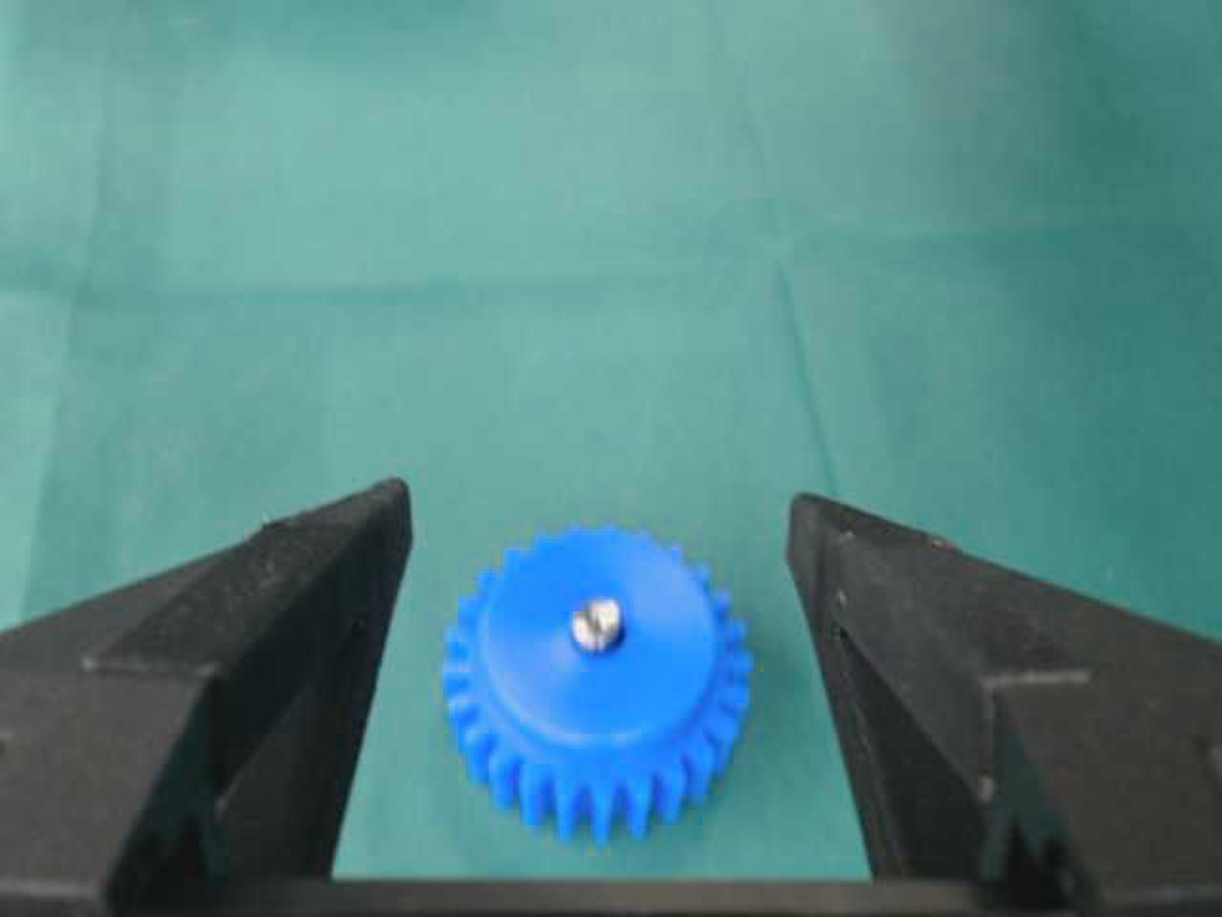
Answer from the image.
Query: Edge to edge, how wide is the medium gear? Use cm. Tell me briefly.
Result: A gripper closing on the medium gear needs an opening of about 7.9 centimeters.
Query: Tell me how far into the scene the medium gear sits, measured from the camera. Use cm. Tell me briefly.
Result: From the viewpoint of this photo, the medium gear is 29.9 centimeters away.
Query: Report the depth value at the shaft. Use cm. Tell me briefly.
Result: The shaft sits 30.6 centimeters from the camera.
